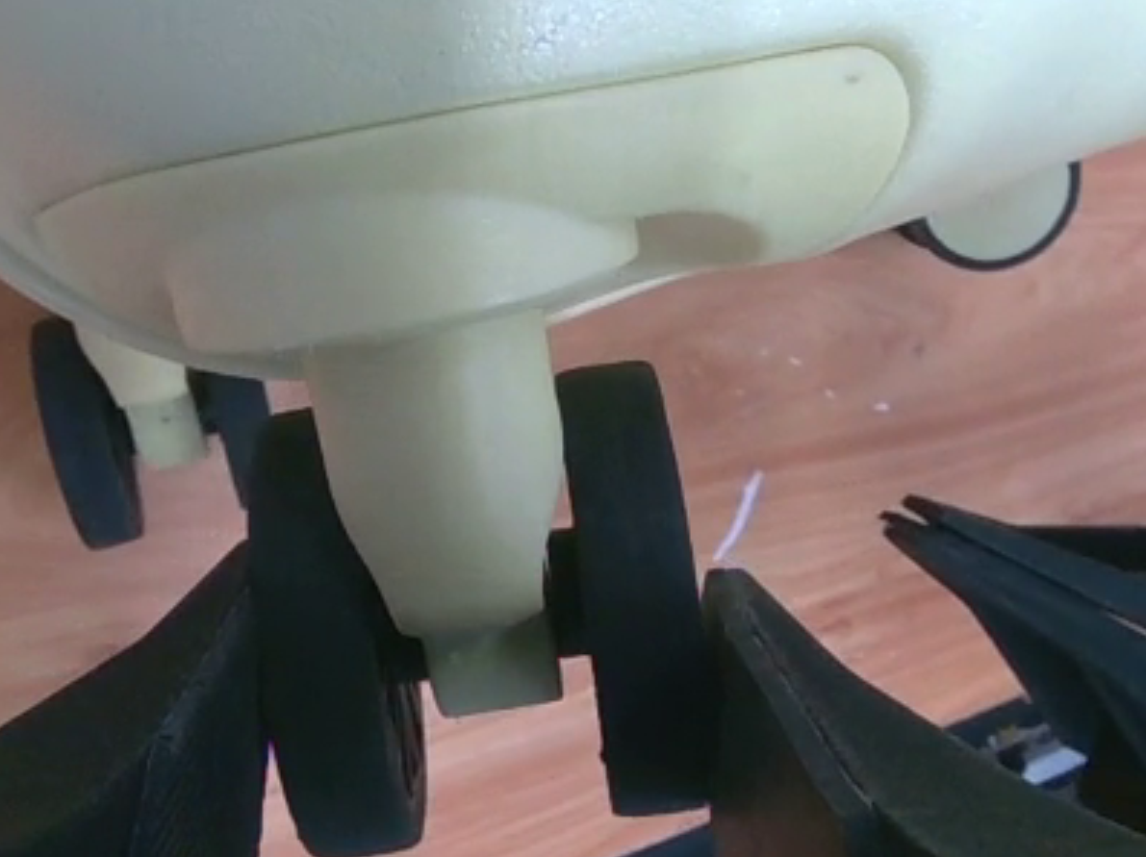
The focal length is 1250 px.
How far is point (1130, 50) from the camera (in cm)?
12.3
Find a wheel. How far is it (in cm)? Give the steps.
Position in the image: (339, 696)
Edges: (300, 414), (363, 854)
Apparent span = √((363 - 300)² + (854 - 414)²) = 444 px
Real span ≈ 4.6 cm
Distance from the camera = focal length × real span / apparent span = 1250 × 4.6 / 444 = 13.0 cm
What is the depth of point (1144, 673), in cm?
20.9
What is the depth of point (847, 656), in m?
0.46
